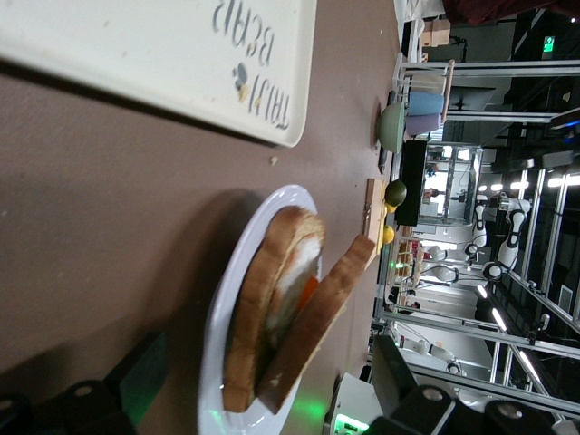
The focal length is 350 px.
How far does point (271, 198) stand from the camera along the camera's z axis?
0.23 meters

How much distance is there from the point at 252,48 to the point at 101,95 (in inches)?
5.32

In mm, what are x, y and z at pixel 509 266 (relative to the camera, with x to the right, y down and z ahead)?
(1395, 291, 2241)

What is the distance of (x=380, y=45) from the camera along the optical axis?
31.25 inches

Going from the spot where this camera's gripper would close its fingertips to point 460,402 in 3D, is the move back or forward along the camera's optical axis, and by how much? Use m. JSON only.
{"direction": "back", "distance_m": 0.059}

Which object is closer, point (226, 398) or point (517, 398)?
point (226, 398)

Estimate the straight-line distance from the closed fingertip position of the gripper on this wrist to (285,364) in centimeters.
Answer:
4.5

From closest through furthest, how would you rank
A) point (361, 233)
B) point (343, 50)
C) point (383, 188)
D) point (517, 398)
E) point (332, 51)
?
point (332, 51), point (343, 50), point (361, 233), point (383, 188), point (517, 398)

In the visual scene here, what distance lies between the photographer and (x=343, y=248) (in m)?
0.66

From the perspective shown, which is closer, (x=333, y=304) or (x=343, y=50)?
(x=333, y=304)

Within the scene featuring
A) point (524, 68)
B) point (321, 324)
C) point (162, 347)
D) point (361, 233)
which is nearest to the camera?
point (162, 347)

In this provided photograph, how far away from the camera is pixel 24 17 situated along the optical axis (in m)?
0.11

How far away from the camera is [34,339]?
12.6cm

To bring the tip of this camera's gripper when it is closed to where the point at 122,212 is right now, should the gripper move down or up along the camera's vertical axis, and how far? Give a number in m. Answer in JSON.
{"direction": "up", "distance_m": 0.066}

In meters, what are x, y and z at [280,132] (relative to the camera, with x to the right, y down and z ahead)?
(-0.011, -0.079, 0.311)

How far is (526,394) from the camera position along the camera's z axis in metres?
1.28

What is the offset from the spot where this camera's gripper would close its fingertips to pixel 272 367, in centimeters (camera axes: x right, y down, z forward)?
(-0.2, 2.5, 4.5)

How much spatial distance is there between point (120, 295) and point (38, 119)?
8.2 cm

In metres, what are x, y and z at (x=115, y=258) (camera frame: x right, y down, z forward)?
(-0.079, 0.017, 0.156)

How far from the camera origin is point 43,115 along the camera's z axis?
0.12 meters

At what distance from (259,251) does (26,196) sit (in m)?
0.14

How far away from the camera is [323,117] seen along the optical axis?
0.44 m

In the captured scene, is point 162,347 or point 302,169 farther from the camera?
point 302,169

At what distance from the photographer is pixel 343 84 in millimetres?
511

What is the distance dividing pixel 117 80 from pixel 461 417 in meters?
0.17

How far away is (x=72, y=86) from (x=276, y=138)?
179 mm

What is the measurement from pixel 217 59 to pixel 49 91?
109mm
